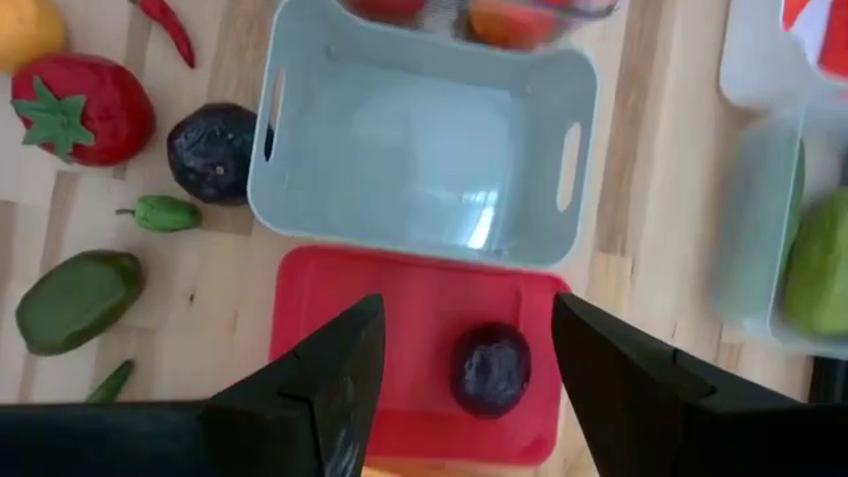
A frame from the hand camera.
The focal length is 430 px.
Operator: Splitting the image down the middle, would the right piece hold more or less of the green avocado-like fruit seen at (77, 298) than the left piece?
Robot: Less.
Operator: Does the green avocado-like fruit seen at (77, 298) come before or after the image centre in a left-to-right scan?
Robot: Before.
